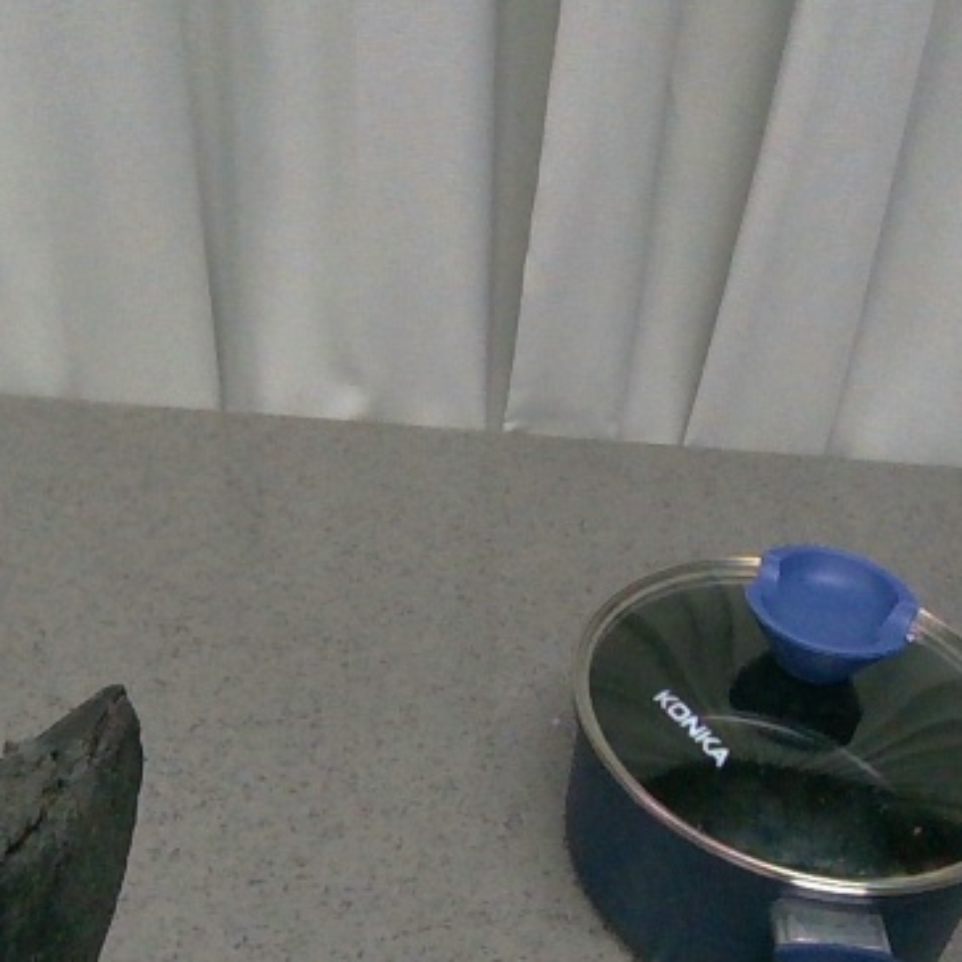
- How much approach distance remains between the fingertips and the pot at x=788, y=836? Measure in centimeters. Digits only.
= 16.4
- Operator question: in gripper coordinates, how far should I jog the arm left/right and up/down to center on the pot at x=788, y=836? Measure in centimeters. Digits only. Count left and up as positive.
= [-9.0, -18.4]
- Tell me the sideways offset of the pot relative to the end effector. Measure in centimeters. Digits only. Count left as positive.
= -9.0
